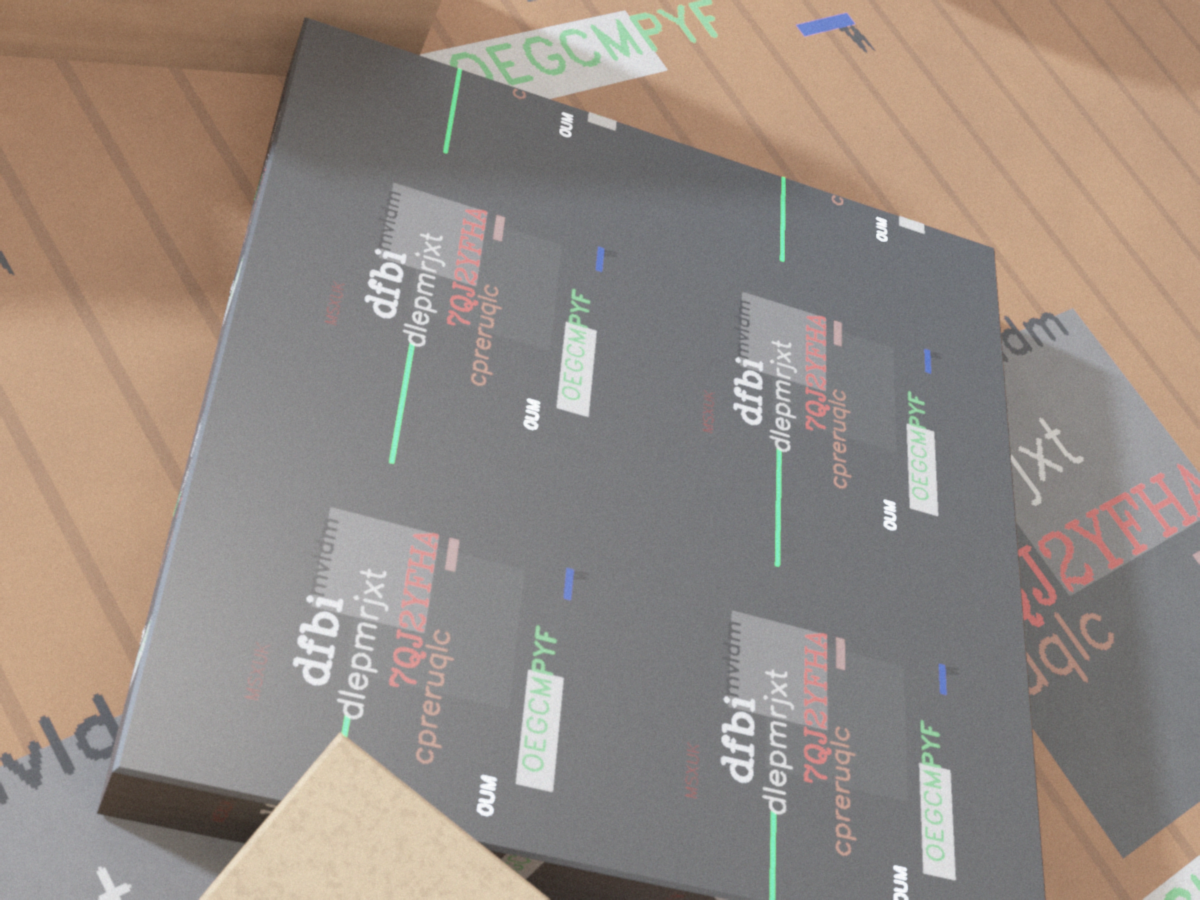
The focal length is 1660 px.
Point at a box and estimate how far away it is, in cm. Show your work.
Position in the image: (595, 511)
Endpoints: (199, 415), (1023, 626)
Size in pixels = sqrt((1023 - 199)^2 + (626 - 415)^2) = 851 px
True size ≈ 17.1 cm
Depth = focal length * true size / size in pixels = 1660 * 17.1 / 851 = 33.4 cm
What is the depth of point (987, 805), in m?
0.317
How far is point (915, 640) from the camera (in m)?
0.331
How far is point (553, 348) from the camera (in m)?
0.336
